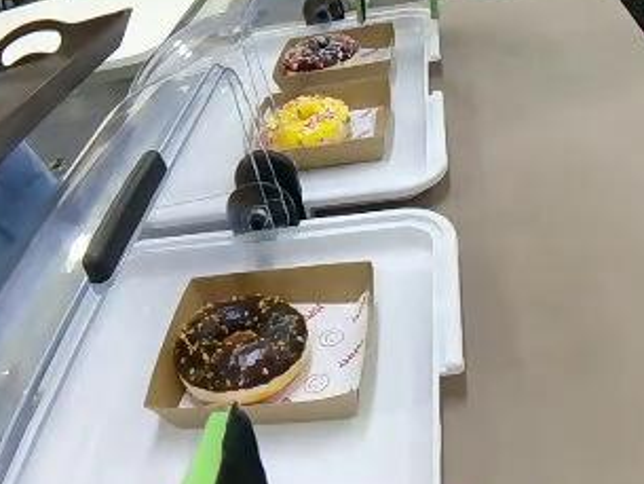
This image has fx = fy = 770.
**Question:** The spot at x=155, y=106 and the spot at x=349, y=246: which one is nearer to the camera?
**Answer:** The spot at x=155, y=106, it seems.

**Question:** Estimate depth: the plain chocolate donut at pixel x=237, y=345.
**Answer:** It's 20.1 inches away.

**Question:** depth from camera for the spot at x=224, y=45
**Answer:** 22.5 inches from the camera.

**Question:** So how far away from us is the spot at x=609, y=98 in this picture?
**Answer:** The depth is 29.1 inches.

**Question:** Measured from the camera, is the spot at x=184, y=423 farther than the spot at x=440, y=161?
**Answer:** no

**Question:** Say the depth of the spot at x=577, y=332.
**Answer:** Roughly 19.5 inches.

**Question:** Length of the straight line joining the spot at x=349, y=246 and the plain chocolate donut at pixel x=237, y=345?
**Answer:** My estimate is 5.3 inches.

